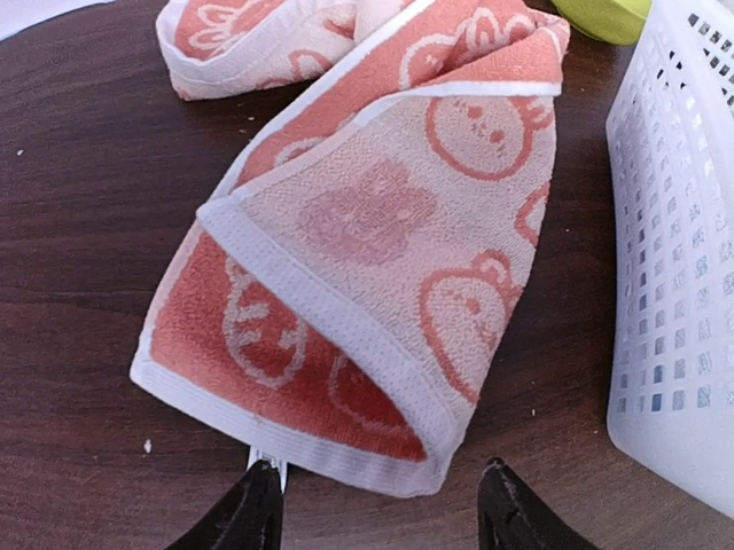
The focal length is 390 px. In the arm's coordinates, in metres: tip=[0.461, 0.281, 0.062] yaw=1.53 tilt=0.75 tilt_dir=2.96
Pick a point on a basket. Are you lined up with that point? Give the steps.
Basket: pixel (671, 117)
Where the gripper would land, going straight down: (368, 464)
Gap right in the picture ≈ 0.123 m
Gap up in the picture ≈ 0.121 m
Picture right, in the arm's axes = (cos(yaw), sin(yaw)) = (cos(1.53), sin(1.53)) = (0.041, 0.999)
Picture up, in the arm's axes = (-sin(yaw), cos(yaw)) = (-0.999, 0.041)
Move = gap right × picture right + gap up × picture up = 0.123 × (0.041, 0.999) + 0.121 × (-0.999, 0.041) = (-0.116, 0.128) m
Goal = tip + move = (0.461, 0.281) + (-0.116, 0.128) = (0.345, 0.409) m
Length of the move = √((-0.116)² + 0.128²) = 0.173 m
Lined up (within 0.02 m)? 0.173 ≥ 0.02, so no
